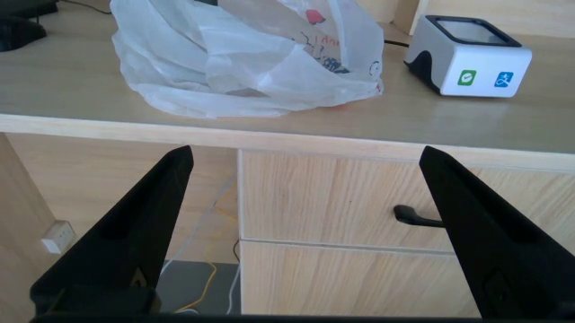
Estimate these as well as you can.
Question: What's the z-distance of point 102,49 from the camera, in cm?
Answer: 39.0 cm.

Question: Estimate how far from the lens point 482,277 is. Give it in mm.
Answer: 86 mm.

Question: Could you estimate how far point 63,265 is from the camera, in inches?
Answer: 2.7 in.

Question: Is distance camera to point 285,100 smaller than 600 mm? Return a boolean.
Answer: True

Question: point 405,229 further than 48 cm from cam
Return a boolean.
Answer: False

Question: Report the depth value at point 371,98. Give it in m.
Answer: 0.328 m.

